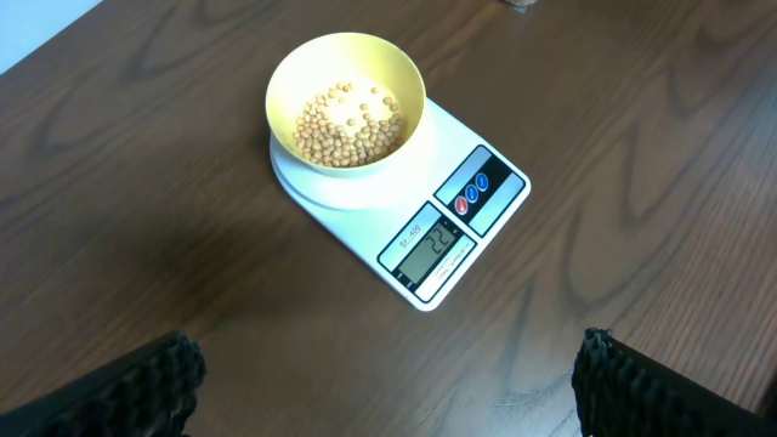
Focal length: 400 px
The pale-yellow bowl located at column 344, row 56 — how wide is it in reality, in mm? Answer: Approx. 119 millimetres
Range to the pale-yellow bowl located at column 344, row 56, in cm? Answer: Approx. 32.5 centimetres
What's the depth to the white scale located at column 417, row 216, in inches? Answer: Approx. 13.0 inches
